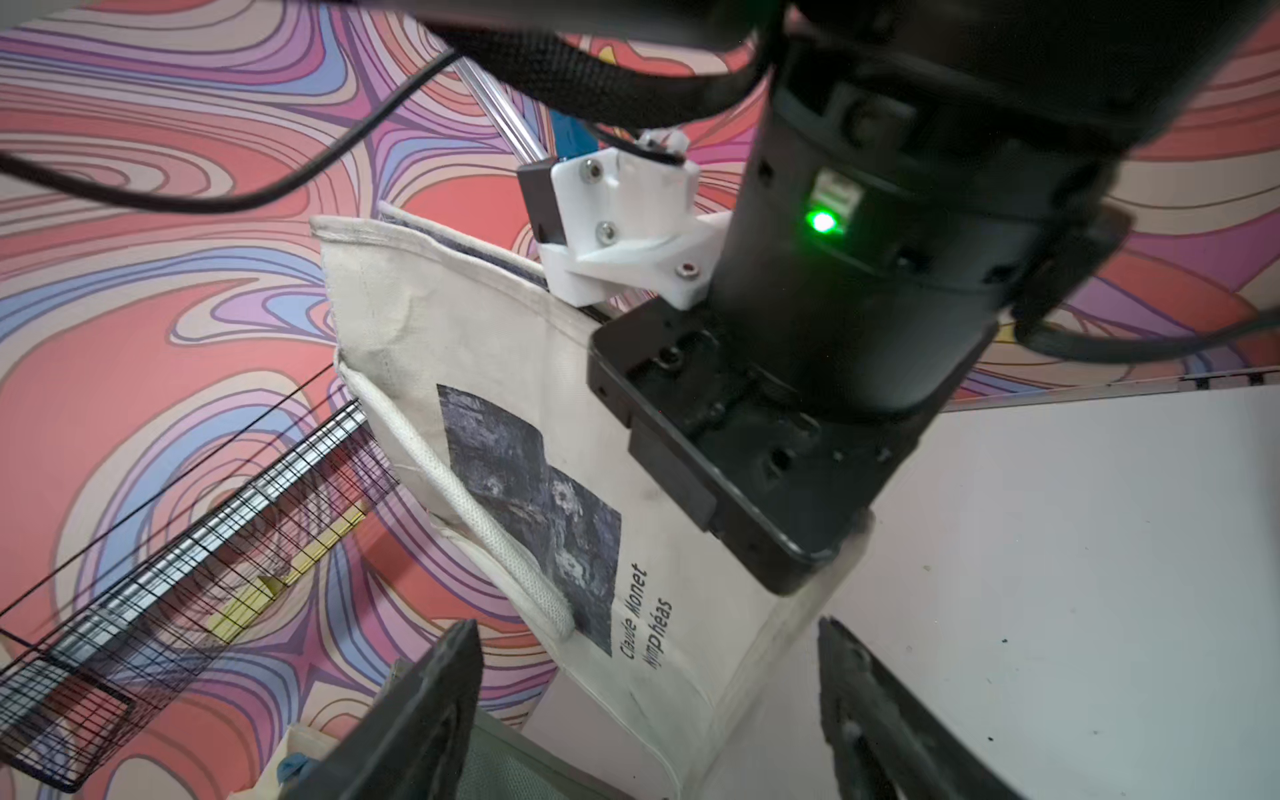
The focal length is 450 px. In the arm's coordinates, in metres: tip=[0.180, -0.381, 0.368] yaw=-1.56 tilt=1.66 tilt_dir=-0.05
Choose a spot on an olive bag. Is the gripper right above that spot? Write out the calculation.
Olive bag: at (513, 769)
Going straight down, the gripper lands: below the picture
Offset right in the picture ≈ -0.204 m
Offset up in the picture ≈ 0.120 m
Picture right, in the arm's axes = (cos(yaw), sin(yaw)) = (cos(-1.56), sin(-1.56)) = (0.011, -1.000)
Picture up, in the arm's axes = (-sin(yaw), cos(yaw)) = (1.000, 0.011)
Move = offset right × picture right + offset up × picture up = -0.204 × (0.011, -1.000) + 0.120 × (1.000, 0.011) = (0.118, 0.205) m
Target = tip + move = (0.180, -0.381) + (0.118, 0.205) = (0.298, -0.176) m
Length of the move = √(0.118² + 0.205²) = 0.237 m
Lined up (within 0.02 m)? 0.237 ≥ 0.02, so no
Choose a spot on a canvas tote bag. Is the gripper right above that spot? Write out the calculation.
Canvas tote bag: at (430, 311)
Going straight down, the gripper lands: below the picture
Offset right in the picture ≈ -0.068 m
Offset up in the picture ≈ 0.155 m
Picture right, in the arm's axes = (cos(yaw), sin(yaw)) = (cos(-1.56), sin(-1.56)) = (0.011, -1.000)
Picture up, in the arm's axes = (-sin(yaw), cos(yaw)) = (1.000, 0.011)
Move = offset right × picture right + offset up × picture up = -0.068 × (0.011, -1.000) + 0.155 × (1.000, 0.011) = (0.154, 0.070) m
Target = tip + move = (0.180, -0.381) + (0.154, 0.070) = (0.334, -0.311) m
Length of the move = √(0.154² + 0.070²) = 0.169 m
Lined up (within 0.02 m)? 0.169 ≥ 0.02, so no
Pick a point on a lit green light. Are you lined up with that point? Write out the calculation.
Lit green light: at (824, 222)
Going straight down, the gripper lands: below the picture
Offset right in the picture ≈ 0.070 m
Offset up in the picture ≈ 0.008 m
Picture right, in the arm's axes = (cos(yaw), sin(yaw)) = (cos(-1.56), sin(-1.56)) = (0.011, -1.000)
Picture up, in the arm's axes = (-sin(yaw), cos(yaw)) = (1.000, 0.011)
Move = offset right × picture right + offset up × picture up = 0.070 × (0.011, -1.000) + 0.008 × (1.000, 0.011) = (0.009, -0.070) m
Target = tip + move = (0.180, -0.381) + (0.009, -0.070) = (0.189, -0.451) m
Length of the move = √(0.009² + (-0.070)²) = 0.071 m
Lined up (within 0.02 m)? 0.071 ≥ 0.02, so no
